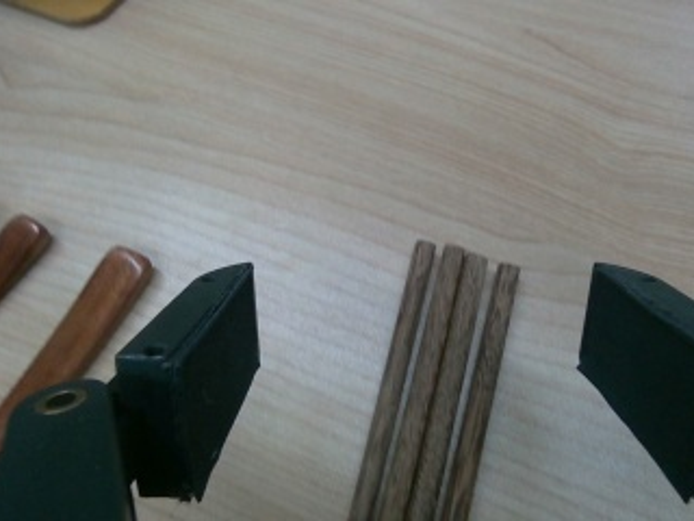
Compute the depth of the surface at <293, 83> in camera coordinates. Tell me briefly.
I'd estimate 19.1 cm.
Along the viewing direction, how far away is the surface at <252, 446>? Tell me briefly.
Roughly 13.3 cm.
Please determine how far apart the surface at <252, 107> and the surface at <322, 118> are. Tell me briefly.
The distance is about 2.9 cm.
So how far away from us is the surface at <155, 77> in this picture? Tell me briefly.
About 20.0 cm from the camera.
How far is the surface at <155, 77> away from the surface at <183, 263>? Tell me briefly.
My estimate is 9.0 cm.
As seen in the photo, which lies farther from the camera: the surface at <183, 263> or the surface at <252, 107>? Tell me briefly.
The surface at <252, 107> is farther.
